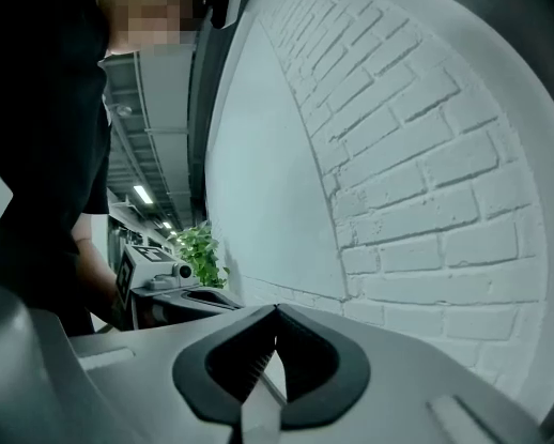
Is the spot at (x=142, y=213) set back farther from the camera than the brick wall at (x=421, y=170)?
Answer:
yes
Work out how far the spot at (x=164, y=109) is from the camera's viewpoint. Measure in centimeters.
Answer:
146 cm or so.
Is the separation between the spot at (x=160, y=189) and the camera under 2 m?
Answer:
no
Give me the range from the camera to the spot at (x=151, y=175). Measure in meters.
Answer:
Around 2.91 m.
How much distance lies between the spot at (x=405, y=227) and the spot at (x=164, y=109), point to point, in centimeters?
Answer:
Roughly 237 cm.
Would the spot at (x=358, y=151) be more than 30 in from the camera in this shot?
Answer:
no
